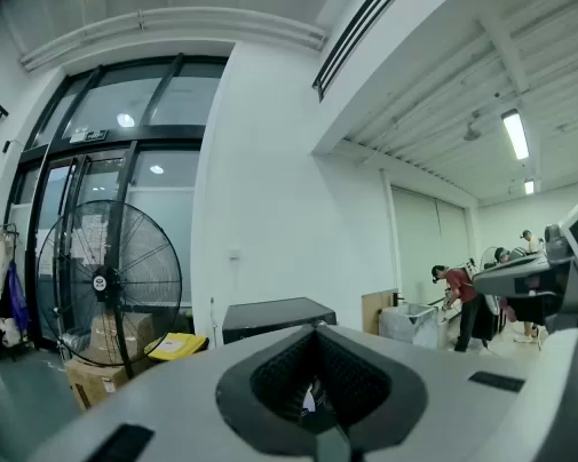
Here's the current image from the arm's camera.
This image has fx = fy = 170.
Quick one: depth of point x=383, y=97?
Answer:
129.8 cm
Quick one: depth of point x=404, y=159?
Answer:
225.5 cm
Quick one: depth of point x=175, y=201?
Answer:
173.1 cm
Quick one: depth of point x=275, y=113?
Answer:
187.5 cm
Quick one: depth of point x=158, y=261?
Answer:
77.1 cm
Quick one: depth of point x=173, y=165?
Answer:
180.2 cm
